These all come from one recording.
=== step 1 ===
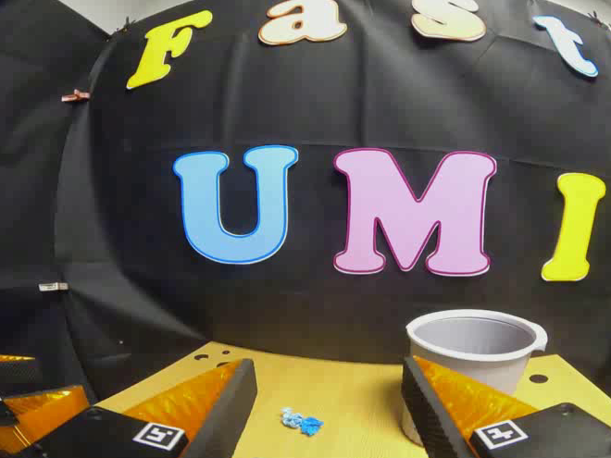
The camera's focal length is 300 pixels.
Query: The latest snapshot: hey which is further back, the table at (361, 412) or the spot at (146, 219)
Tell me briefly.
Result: Farther: the spot at (146, 219)
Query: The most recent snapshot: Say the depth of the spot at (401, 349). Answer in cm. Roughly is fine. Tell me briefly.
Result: Maybe 66 centimetres.
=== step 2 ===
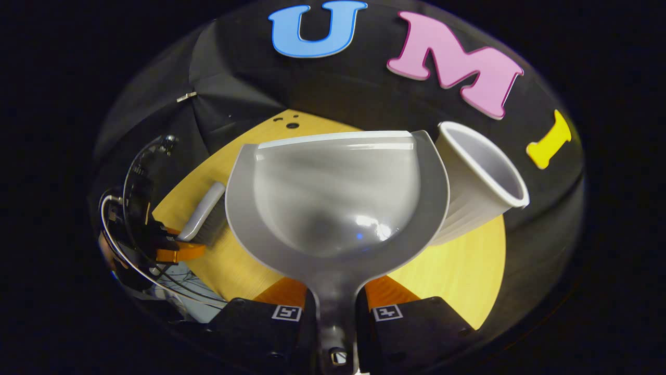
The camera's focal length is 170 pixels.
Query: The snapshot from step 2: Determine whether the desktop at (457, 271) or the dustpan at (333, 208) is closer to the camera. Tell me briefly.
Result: That would be the dustpan.
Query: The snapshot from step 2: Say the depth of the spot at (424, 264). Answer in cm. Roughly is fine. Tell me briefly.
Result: Approximately 29 centimetres.
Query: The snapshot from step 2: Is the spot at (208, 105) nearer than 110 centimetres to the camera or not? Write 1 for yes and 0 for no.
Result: 1
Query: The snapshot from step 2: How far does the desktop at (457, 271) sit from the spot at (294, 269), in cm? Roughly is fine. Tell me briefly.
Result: Around 39 centimetres.
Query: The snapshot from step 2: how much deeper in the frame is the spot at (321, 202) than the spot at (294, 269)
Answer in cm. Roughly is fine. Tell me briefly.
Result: Around 4 centimetres, I think.
